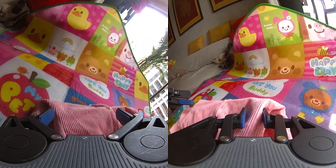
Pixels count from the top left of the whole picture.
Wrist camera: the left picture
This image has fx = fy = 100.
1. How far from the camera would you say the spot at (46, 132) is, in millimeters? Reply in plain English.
The camera's distance to the spot at (46, 132) comes out to 66 mm.
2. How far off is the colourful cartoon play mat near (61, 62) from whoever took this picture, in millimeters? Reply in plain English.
The colourful cartoon play mat near (61, 62) lies at roughly 470 mm from the camera.
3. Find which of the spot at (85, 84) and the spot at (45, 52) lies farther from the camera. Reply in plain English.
Comparing the spot at (45, 52) and the spot at (85, 84), the more distant object is the spot at (45, 52).
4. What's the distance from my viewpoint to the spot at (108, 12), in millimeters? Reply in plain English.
The depth of the spot at (108, 12) is 392 mm.
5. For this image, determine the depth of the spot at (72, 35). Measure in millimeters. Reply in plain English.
The camera sees the spot at (72, 35) at a depth of 432 mm.
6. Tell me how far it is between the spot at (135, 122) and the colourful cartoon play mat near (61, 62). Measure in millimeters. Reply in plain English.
As the crow flies, the spot at (135, 122) to the colourful cartoon play mat near (61, 62) is 451 mm.
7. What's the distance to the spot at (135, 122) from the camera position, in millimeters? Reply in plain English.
Seen from the camera, the spot at (135, 122) lies at a depth of 76 mm.
